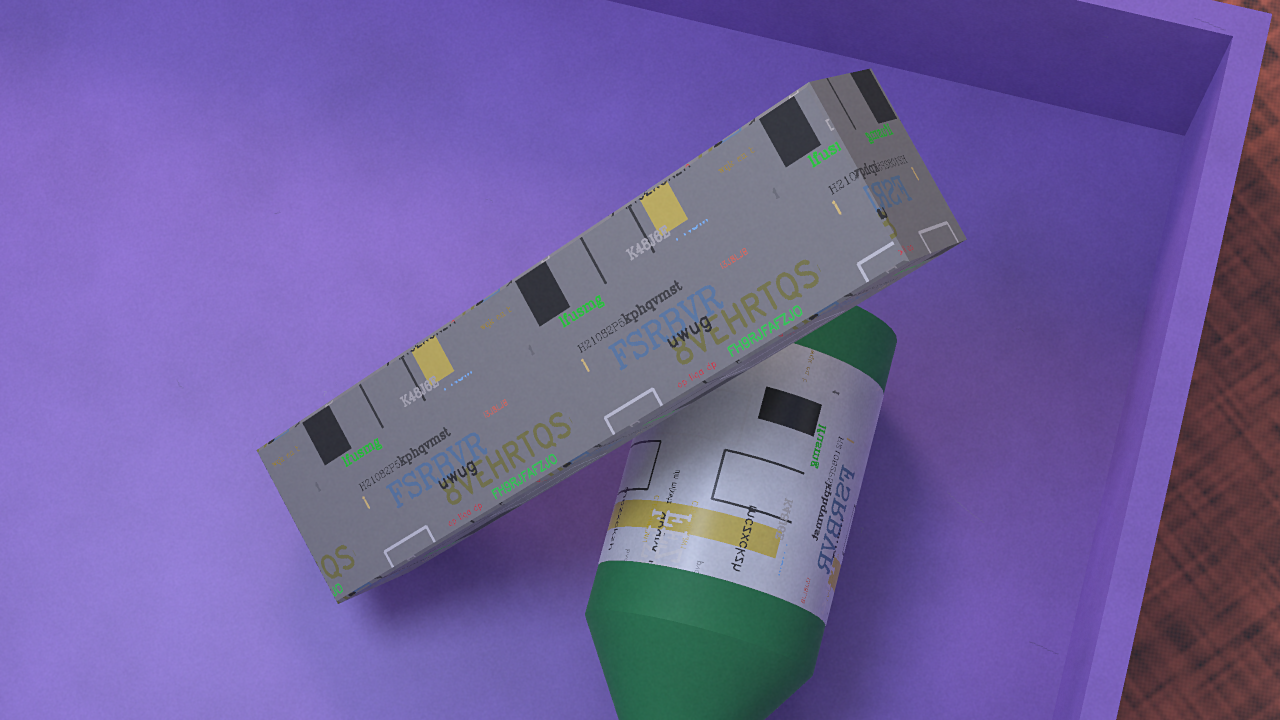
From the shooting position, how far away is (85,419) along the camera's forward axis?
0.693 metres

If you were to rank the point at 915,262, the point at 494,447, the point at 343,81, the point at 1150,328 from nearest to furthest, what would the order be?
the point at 915,262, the point at 494,447, the point at 1150,328, the point at 343,81

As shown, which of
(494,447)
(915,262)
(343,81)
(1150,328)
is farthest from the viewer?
(343,81)

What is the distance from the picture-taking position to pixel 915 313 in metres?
0.691

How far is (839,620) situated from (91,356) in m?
0.217

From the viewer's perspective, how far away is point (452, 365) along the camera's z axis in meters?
0.618

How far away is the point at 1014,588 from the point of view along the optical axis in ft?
2.200

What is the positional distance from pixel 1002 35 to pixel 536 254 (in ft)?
0.458

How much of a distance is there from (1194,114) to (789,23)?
113mm

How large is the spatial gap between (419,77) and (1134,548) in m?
0.246

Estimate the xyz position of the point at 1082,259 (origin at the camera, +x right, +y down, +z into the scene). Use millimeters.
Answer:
(121, -27, 693)

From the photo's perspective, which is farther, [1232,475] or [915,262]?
[1232,475]

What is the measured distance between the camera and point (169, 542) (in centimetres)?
68.3

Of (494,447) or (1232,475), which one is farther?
(1232,475)

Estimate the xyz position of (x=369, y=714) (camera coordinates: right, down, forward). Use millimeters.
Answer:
(-71, 93, 669)

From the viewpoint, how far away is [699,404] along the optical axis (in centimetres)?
62.9

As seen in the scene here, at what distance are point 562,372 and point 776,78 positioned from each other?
147mm

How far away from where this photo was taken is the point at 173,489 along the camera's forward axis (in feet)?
2.253

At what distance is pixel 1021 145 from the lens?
2.304 ft

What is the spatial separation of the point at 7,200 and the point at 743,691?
25.5 centimetres

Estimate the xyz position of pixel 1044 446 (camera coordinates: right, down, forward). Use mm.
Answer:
(108, 23, 680)

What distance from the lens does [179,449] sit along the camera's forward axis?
2.262 ft

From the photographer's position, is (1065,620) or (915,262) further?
(1065,620)
